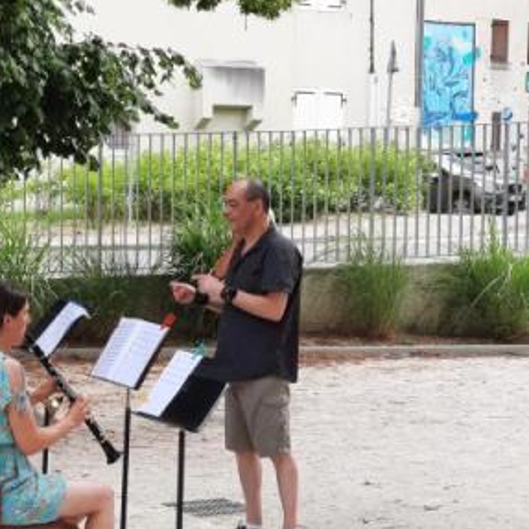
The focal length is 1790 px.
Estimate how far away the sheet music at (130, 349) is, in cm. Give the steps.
Endpoints: (146, 320), (112, 384)
True span ~ 29.4 cm
Span in pixels = sqrt((146 - 112)**2 + (384 - 320)**2) = 72 px
Depth = focal length * true span / span in pixels = 1790 * 29.4 / 72 = 730.9 cm
